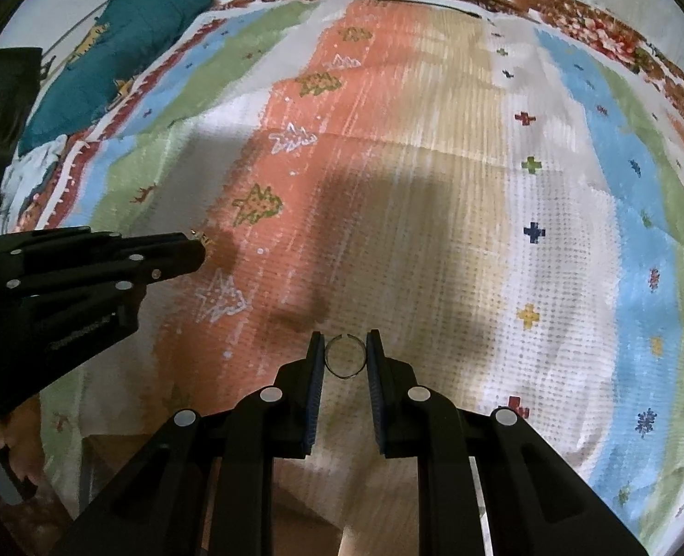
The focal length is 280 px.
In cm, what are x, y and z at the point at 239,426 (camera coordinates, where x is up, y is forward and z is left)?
(-4.0, 6.5, 2.8)

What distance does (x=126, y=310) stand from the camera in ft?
0.229

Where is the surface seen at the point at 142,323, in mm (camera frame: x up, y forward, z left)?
(-34, 170, 147)

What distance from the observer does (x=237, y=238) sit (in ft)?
0.604

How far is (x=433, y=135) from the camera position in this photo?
0.191m

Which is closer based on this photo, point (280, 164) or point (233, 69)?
point (280, 164)

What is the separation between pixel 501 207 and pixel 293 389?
0.169 meters

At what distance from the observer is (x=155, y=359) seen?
16.1 centimetres

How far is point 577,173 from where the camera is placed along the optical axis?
15.6cm

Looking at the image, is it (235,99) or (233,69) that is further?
(233,69)

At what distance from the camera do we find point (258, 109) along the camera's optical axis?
0.219 metres

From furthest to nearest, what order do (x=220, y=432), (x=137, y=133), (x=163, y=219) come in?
1. (x=137, y=133)
2. (x=163, y=219)
3. (x=220, y=432)

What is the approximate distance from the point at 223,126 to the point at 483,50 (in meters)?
0.324

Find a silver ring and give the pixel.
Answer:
(346,359)

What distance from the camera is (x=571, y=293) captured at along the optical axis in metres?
0.137

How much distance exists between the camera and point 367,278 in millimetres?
163

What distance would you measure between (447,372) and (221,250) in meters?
0.162

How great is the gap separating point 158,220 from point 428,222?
0.703 ft
